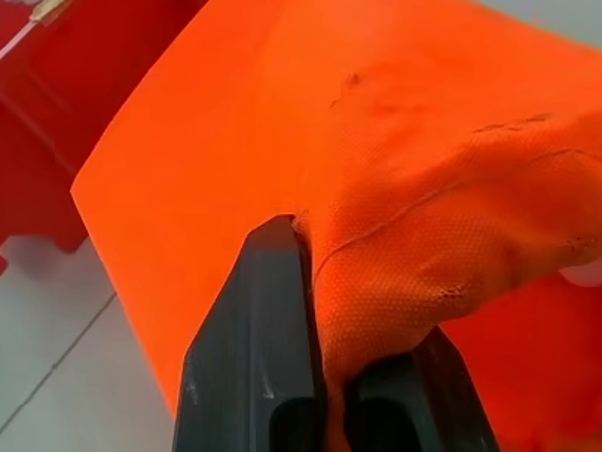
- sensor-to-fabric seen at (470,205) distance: 0.067m
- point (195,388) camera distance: 0.061m
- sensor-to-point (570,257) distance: 0.069m
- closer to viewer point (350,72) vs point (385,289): point (385,289)
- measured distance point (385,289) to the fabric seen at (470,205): 0.014m
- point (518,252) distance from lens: 0.066m
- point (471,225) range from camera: 0.066m
